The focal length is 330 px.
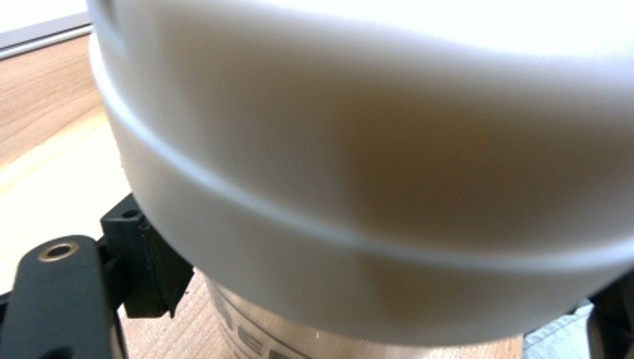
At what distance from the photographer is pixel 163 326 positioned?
0.111 meters

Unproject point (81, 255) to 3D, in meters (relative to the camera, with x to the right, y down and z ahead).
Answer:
(-0.052, 0.017, 0.071)

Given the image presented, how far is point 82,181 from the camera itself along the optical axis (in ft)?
0.490

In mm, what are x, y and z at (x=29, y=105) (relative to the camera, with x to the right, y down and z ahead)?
(-161, -42, 180)

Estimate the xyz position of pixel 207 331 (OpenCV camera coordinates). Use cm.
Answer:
(-3.8, 5.3, 11.2)

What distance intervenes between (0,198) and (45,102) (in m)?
0.072

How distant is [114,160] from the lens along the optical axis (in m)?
0.160

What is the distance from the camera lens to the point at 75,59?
0.719 ft

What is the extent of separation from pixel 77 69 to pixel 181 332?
19.4cm

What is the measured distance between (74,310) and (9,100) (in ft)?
0.624

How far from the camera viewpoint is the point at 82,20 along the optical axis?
0.237 metres

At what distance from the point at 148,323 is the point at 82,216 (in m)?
0.059

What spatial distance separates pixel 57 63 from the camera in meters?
0.213

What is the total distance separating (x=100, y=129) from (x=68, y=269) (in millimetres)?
135

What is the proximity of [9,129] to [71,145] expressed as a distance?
0.111ft

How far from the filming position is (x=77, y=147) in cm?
16.3

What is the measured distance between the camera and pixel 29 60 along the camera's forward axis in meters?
0.210

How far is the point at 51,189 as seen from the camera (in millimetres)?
144
